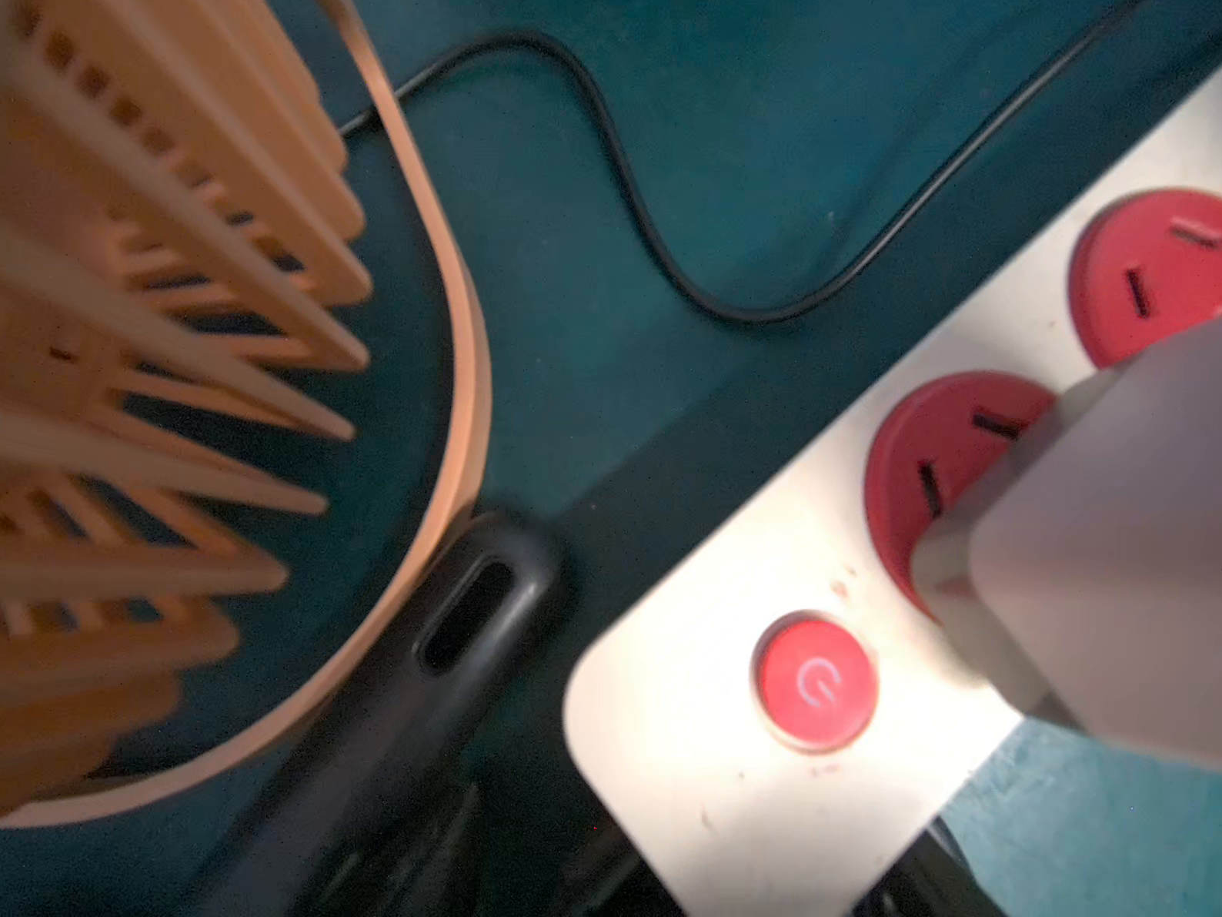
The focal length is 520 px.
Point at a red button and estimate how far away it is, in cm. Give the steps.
Position in the image: (817, 677)
Endpoints: (767, 642), (866, 724)
Apparent size = √((866 - 767)² + (724 - 642)²) = 129 px
Actual size ≈ 1.7 cm
Distance from the camera = focal length × actual size / apparent size = 520 × 1.7 / 129 = 6.9 cm
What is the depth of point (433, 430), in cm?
10.3
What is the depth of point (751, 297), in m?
0.109
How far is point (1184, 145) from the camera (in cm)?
8.8
